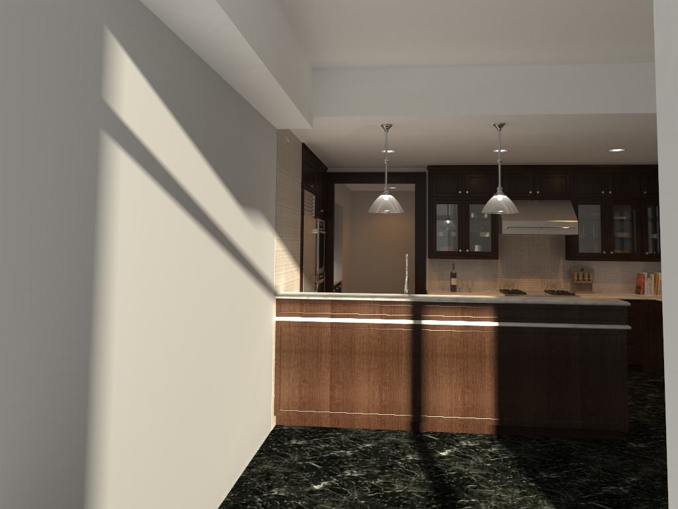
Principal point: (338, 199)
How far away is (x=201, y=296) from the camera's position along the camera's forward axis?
308 cm

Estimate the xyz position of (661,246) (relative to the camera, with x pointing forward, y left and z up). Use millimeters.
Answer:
(1135, -627, -92)

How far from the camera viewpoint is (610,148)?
634cm

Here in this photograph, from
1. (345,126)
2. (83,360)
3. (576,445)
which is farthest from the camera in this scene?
(345,126)

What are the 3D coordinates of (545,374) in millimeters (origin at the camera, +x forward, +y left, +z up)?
(4670, -1648, -1396)

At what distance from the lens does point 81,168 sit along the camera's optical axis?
1912mm

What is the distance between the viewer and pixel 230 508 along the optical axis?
337 cm

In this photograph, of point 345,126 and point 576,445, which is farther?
point 345,126

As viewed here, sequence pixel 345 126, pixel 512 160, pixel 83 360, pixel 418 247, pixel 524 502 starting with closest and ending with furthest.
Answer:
pixel 83 360, pixel 524 502, pixel 345 126, pixel 512 160, pixel 418 247

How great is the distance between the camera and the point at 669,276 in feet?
3.62

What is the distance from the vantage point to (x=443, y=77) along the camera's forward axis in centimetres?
485

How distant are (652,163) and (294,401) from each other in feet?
18.1

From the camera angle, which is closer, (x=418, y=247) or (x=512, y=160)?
(x=512, y=160)

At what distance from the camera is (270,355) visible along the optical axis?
4.73 m

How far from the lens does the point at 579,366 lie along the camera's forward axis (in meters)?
4.65

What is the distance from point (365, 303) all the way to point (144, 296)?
2.70 meters

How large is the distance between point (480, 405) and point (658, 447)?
135 centimetres

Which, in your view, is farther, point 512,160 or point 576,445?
point 512,160

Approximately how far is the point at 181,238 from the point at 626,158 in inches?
239

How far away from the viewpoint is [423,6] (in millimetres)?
3628

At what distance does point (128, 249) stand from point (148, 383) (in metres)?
0.60

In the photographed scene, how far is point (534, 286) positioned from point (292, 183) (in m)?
4.05

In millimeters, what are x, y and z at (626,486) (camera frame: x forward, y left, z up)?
(3746, -1839, -1837)
